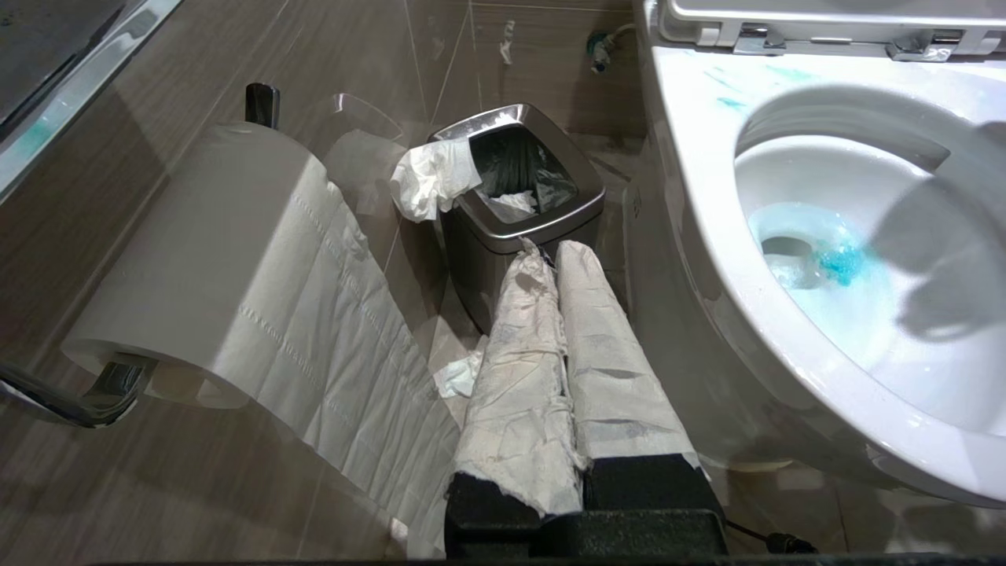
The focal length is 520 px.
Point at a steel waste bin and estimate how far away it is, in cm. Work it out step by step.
Position in the image: (479, 243)
Edges: (443, 242), (587, 158)
Apparent size = √((587 − 443)² + (242 − 158)²) = 167 px
True size ≈ 22.4 cm
Depth = focal length × true size / apparent size = 520 × 22.4 / 167 = 69.7 cm
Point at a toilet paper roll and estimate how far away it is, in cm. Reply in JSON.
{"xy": [212, 259], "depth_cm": 18.5}
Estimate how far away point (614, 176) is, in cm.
109.0
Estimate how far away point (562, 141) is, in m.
0.70
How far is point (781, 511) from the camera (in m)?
0.73
